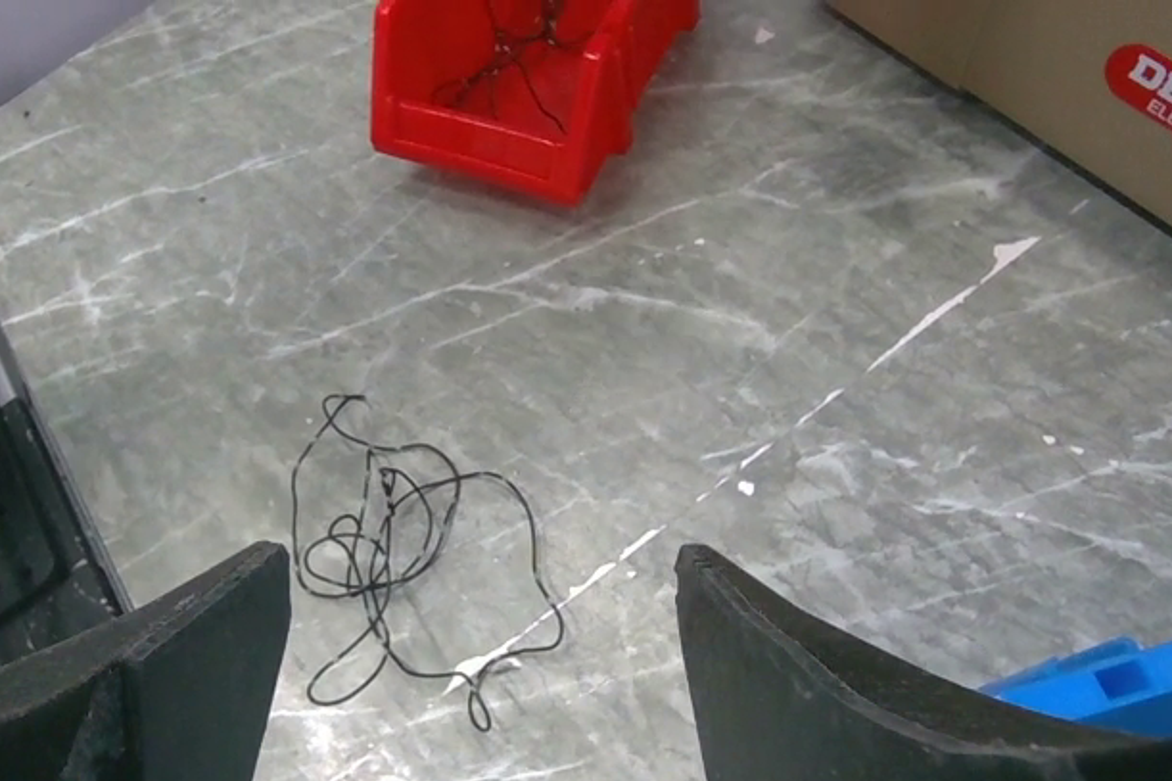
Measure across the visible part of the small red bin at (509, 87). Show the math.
True size ≈ 13.2 cm
Opposite edges: (373, 102), (637, 102)
Size in the image = 637 − 373 = 264 px
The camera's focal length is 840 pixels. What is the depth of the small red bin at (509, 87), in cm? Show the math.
Depth = focal length × true size ÷ size in the image = 840 × 13.2 ÷ 264 = 42.0 cm
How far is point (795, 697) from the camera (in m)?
0.09
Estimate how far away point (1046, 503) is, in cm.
32.6
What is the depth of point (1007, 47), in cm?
35.6
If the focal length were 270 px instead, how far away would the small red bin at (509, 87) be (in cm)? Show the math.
Depth = focal length × true size ÷ size in the image = 270 × 13.2 ÷ 264 = 13.5 cm
